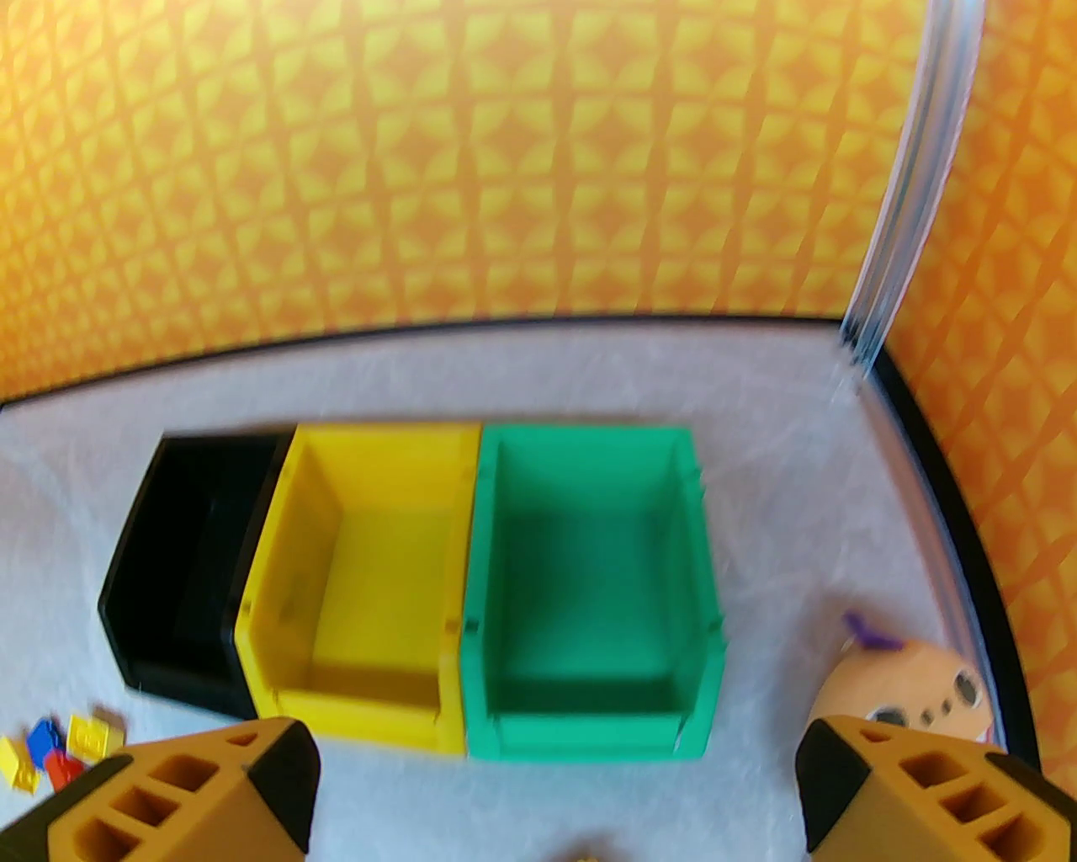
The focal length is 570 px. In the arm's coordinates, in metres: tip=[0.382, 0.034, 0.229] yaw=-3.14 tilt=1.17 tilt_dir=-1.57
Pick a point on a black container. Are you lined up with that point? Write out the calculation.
Black container: at (188, 540)
Spot straight below the gripper: (548, 818)
Gap right in the image ≈ -0.266 m
Gap up in the image ≈ 0.164 m
Image right, in the arm's axes = (cos(yaw), sin(yaw)) = (cos(-3.14), sin(-3.14)) = (-1.000, -0.002)
Image up, in the arm's axes = (-sin(yaw), cos(yaw)) = (0.002, -1.000)
Move = gap right × image right + gap up × image up = -0.266 × (-1.000, -0.002) + 0.164 × (0.002, -1.000) = (0.266, -0.163) m
Target = tip + move = (0.382, 0.034) + (0.266, -0.163) = (0.648, -0.129) m
Length of the move = √(0.266² + (-0.163)²) = 0.312 m
Lined up (within 0.02 m)? 0.312 ≥ 0.02, so no
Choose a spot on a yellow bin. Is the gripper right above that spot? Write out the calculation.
Yellow bin: at (353, 597)
Spot straight below the gripper: (548, 818)
Gap right in the image ≈ -0.124 m
Gap up in the image ≈ 0.133 m
Image right, in the arm's axes = (cos(yaw), sin(yaw)) = (cos(-3.14), sin(-3.14)) = (-1.000, -0.002)
Image up, in the arm's axes = (-sin(yaw), cos(yaw)) = (0.002, -1.000)
Move = gap right × image right + gap up × image up = -0.124 × (-1.000, -0.002) + 0.133 × (0.002, -1.000) = (0.124, -0.133) m
Target = tip + move = (0.382, 0.034) + (0.124, -0.133) = (0.506, -0.099) m
Length of the move = √(0.124² + (-0.133)²) = 0.182 m
Lined up (within 0.02 m)? 0.182 ≥ 0.02, so no
